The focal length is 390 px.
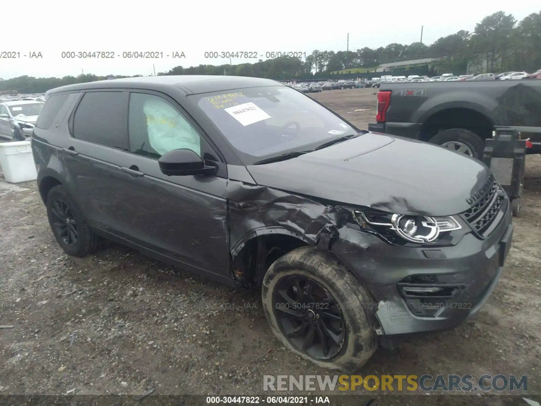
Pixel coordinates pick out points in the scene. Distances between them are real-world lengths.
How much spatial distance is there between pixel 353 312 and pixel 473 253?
71 cm

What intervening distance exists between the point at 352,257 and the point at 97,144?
2613 mm

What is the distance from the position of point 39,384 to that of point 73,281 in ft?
4.71

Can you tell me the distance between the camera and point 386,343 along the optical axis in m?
2.21

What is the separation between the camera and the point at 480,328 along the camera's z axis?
2807 mm

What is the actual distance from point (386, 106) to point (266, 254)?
4.16 m

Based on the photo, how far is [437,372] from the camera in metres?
2.46

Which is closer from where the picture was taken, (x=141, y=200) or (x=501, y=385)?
(x=501, y=385)

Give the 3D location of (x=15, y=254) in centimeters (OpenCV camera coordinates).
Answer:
(-297, 60, 458)

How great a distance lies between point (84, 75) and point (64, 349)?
14072mm

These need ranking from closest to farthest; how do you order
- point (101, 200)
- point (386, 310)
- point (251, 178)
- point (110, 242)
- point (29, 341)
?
point (386, 310), point (251, 178), point (29, 341), point (101, 200), point (110, 242)

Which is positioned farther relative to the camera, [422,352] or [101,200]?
[101,200]

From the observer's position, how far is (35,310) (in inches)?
136

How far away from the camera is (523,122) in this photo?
5219 mm

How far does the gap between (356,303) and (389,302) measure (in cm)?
18

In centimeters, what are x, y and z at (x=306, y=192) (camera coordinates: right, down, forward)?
(22, -6, 233)

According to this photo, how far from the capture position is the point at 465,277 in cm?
208

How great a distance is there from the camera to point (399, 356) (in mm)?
2609

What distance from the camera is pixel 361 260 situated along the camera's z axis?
7.04 ft

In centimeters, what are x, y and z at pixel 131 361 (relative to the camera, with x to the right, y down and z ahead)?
(-97, 110, 273)

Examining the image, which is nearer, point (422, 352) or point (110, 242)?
point (422, 352)

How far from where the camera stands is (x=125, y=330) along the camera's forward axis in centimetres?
306

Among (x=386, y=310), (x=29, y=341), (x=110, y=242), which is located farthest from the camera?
(x=110, y=242)
